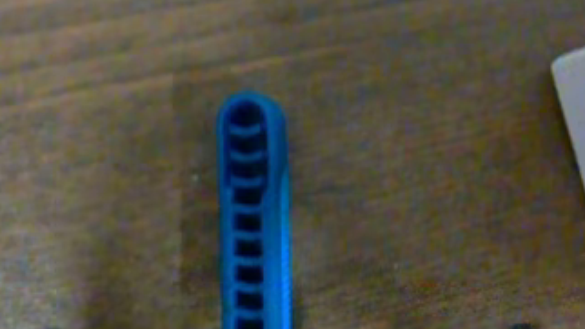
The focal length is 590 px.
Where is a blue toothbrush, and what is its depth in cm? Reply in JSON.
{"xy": [249, 122], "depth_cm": 10.5}
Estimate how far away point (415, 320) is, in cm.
11.4
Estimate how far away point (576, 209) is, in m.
0.12
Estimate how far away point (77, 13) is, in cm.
10.9
